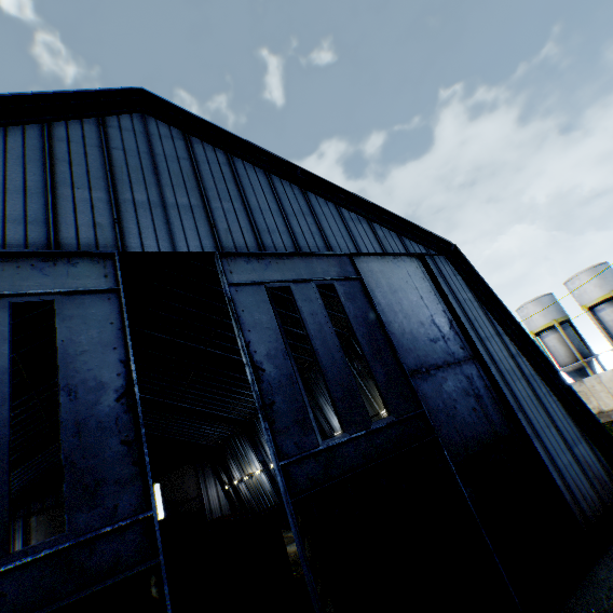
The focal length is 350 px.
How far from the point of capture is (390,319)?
36.5ft

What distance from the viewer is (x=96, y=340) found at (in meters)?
6.86

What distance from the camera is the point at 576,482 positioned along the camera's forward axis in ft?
36.2

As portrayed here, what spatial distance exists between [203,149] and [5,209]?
586 centimetres

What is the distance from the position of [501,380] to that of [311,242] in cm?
820

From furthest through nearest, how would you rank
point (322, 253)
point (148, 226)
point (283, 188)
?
point (283, 188) > point (322, 253) > point (148, 226)

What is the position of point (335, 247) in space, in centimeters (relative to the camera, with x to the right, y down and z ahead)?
(100, -202, 1180)

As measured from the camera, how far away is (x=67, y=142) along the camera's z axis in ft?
30.1

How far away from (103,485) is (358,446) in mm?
5181

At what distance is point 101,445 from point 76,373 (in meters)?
1.40

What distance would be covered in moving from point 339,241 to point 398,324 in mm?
3527

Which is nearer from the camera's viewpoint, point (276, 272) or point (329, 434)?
point (276, 272)

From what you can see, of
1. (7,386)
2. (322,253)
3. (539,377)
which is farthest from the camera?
(539,377)

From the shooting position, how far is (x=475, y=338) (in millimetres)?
12648

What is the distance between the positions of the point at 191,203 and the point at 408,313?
769 centimetres

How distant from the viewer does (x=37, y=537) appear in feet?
126

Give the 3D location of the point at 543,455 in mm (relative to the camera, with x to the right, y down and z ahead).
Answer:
(7605, 4784, 10989)

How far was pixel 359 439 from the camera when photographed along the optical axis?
824 centimetres

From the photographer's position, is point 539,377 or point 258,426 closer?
point 539,377

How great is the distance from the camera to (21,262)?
699 centimetres

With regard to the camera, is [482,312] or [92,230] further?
[482,312]

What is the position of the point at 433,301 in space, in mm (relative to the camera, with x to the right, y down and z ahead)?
(4689, -183, 12653)

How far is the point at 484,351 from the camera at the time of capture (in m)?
12.5
